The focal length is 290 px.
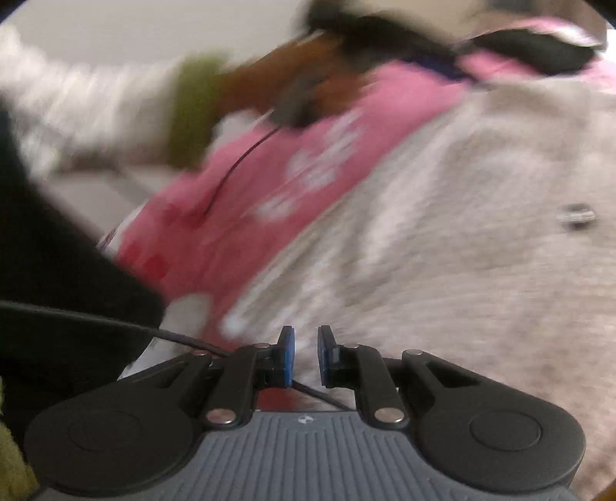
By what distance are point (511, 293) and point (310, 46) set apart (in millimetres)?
243

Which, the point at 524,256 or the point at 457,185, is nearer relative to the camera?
the point at 524,256

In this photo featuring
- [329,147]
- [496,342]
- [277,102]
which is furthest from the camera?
[329,147]

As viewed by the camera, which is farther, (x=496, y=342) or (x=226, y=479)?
(x=496, y=342)

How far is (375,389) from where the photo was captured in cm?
6.9

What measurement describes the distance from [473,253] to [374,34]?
7.49 inches

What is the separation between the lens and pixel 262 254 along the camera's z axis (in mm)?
282

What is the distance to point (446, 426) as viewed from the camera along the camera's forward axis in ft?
0.169

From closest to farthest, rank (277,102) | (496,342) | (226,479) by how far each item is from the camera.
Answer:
(226,479)
(496,342)
(277,102)

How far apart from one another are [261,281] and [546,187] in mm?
281

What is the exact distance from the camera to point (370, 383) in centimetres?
7.2

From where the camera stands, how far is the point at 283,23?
2.670ft

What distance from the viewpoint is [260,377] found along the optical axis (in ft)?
0.292

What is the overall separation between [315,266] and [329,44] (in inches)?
7.35

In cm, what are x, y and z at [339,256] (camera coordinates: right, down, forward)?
(2.3, -0.7, 22.8)

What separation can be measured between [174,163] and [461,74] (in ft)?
0.931

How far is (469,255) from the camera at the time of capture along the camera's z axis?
0.634 feet

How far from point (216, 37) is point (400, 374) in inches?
45.38

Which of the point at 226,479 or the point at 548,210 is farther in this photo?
the point at 548,210

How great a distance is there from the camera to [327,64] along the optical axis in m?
0.184

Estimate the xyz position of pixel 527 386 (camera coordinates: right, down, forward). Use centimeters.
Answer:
(14.1, 7.8, 13.3)

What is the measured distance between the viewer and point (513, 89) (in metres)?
0.230

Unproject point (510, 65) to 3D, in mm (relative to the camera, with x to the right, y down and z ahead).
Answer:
(331, -331, 294)
